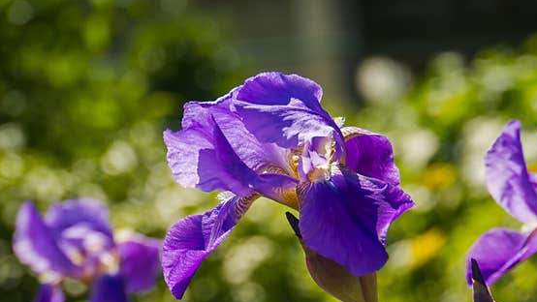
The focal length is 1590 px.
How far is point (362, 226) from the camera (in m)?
0.574
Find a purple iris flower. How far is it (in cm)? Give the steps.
Pixel: (282, 171)
Edge pixels: (168, 158), (408, 196)
Apparent size = sqrt((408 - 168)**2 + (196 - 158)**2) = 243 px
True size ~ 9.2 cm
Distance from the camera = focal length * true size / apparent size = 1590 * 9.2 / 243 = 60.2 cm
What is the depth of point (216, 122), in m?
0.602
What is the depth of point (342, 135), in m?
0.607
